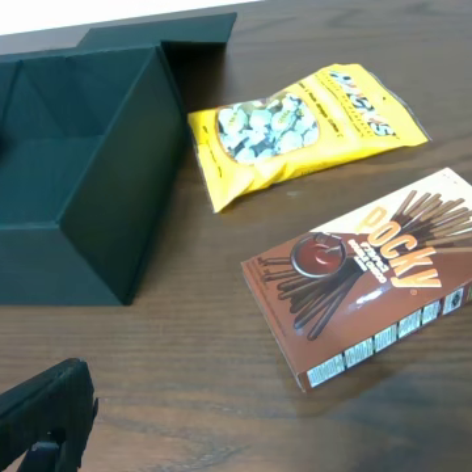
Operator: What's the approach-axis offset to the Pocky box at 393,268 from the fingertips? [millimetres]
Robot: About 129 mm
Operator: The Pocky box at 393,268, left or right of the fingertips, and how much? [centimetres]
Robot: Right by 5.4 cm
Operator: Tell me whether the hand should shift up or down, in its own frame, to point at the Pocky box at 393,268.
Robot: Down
